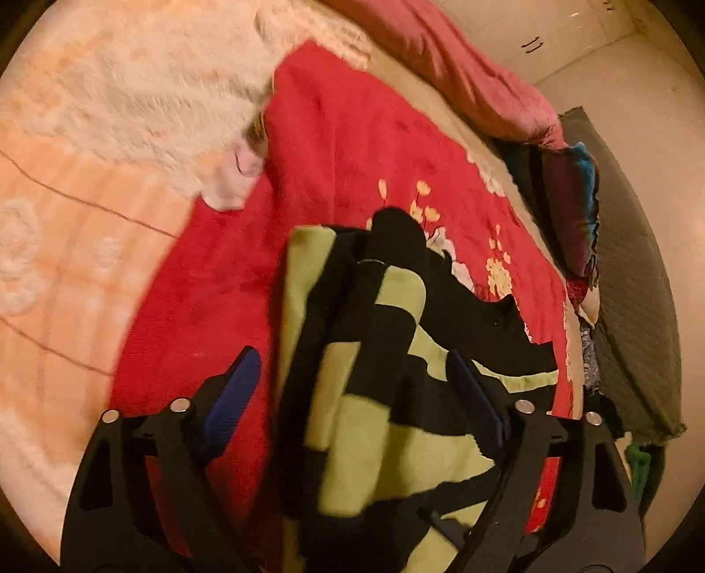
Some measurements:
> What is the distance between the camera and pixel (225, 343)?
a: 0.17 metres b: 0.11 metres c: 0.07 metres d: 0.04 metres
b
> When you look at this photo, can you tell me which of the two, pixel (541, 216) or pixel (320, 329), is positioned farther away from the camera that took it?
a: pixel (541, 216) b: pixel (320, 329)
a
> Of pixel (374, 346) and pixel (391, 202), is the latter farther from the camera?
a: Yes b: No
a
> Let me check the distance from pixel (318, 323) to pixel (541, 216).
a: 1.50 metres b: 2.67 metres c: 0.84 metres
c
